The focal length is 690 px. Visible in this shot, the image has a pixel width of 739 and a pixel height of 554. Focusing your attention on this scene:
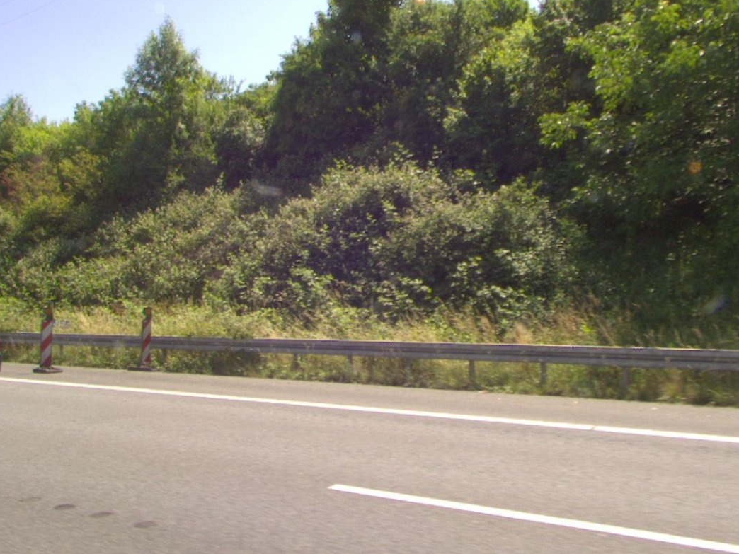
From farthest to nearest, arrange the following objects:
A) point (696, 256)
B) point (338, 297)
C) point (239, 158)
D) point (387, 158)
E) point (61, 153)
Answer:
1. point (61, 153)
2. point (239, 158)
3. point (387, 158)
4. point (338, 297)
5. point (696, 256)

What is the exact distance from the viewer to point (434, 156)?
22.6 meters

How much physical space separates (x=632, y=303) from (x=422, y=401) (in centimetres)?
665

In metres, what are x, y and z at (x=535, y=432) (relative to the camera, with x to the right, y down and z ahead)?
(1.98, 1.80, 8.37)

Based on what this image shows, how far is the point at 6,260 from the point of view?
28.5 m

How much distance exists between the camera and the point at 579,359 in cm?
1199

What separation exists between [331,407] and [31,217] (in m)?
23.0

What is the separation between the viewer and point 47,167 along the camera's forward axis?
112ft

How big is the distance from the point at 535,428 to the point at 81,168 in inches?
1087

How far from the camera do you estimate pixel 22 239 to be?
29889mm

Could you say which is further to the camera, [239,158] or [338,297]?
[239,158]

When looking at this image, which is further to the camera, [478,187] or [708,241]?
[478,187]

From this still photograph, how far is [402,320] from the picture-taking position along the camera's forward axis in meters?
16.5

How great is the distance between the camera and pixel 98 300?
2364cm

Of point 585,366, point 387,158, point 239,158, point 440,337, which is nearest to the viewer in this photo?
point 585,366

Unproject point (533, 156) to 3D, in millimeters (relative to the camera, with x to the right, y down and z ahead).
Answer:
(4787, -3408, 20807)

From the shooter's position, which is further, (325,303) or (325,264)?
(325,264)

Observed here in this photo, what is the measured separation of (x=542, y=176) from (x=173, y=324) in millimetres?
11132

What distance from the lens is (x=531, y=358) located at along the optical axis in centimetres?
1238

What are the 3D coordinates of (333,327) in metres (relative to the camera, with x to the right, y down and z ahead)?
(-0.86, 1.16, 16.44)

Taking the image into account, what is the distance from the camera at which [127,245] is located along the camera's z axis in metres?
26.0

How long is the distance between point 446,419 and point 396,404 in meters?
1.53

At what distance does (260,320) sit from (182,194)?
47.5 ft
